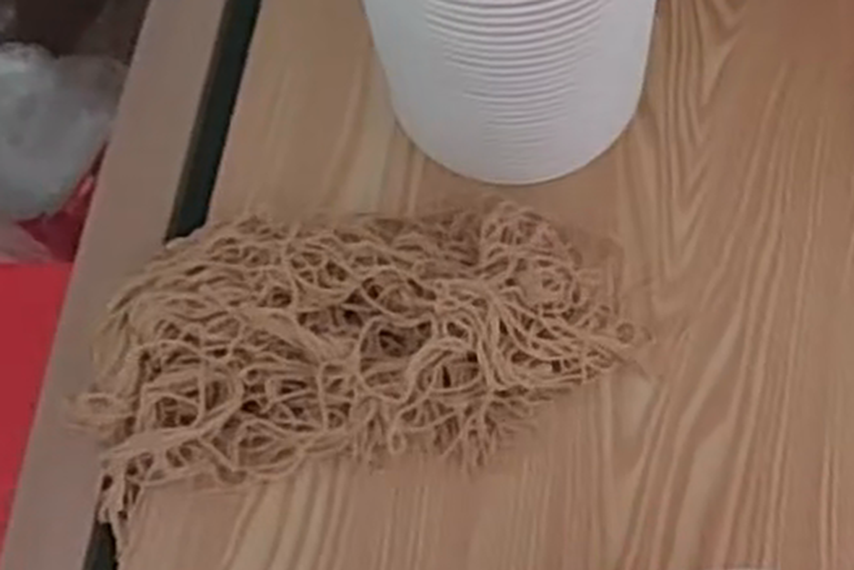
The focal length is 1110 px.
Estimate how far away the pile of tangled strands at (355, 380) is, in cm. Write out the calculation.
Endpoints: (75, 402), (617, 291)
Physical size ~ 31.7 cm
Apparent size = sqrt((617 - 75)**2 + (402 - 291)**2) = 553 px
Depth = focal length * physical size / apparent size = 1110 * 31.7 / 553 = 63.6 cm
